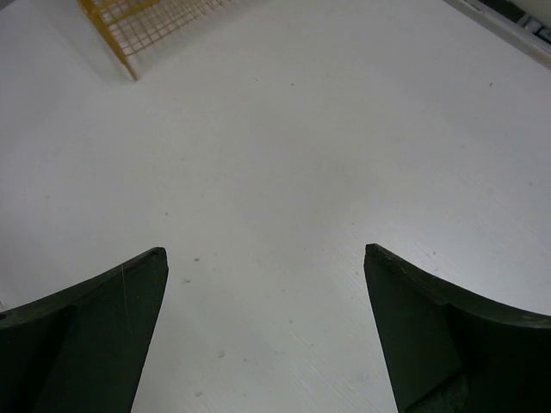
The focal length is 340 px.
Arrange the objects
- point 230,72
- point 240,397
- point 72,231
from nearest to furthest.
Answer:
point 240,397 < point 72,231 < point 230,72

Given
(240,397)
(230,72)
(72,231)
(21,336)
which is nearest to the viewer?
(21,336)

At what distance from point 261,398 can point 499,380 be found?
34.2cm

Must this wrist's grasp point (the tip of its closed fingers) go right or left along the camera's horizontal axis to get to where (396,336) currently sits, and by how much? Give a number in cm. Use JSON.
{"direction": "right", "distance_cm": 4.4}

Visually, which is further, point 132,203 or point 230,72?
point 230,72

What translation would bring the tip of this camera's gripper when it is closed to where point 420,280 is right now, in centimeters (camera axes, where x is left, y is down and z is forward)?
(-4.7, 0.2, -5.0)

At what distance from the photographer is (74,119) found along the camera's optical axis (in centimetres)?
46.6

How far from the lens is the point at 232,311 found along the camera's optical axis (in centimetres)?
37.9

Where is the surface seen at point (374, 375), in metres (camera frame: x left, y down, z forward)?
(-0.101, 0.173, 0.351)

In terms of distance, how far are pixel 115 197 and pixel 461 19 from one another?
52.2 cm

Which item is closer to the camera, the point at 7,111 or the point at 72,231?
the point at 72,231

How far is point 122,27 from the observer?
500mm

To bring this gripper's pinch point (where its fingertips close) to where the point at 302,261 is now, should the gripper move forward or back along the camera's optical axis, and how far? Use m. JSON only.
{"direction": "forward", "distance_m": 0.240}

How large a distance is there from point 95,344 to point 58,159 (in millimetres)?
448

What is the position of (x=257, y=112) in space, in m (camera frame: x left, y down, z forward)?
(0.026, -0.127, 0.448)

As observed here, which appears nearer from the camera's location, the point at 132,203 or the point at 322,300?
the point at 322,300

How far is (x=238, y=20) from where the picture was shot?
49.2 centimetres

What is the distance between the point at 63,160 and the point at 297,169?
1.025 feet

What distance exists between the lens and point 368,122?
431mm

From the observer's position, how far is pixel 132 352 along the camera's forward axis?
112 millimetres

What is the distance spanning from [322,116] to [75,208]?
33.7 cm

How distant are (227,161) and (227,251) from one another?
4.53 inches

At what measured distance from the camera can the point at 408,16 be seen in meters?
0.472

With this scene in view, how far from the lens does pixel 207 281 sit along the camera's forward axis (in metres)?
0.391

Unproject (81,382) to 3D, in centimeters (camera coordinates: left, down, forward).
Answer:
(4.9, 4.3, 8.3)

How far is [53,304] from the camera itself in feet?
0.278

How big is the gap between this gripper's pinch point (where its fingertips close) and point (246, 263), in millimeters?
250
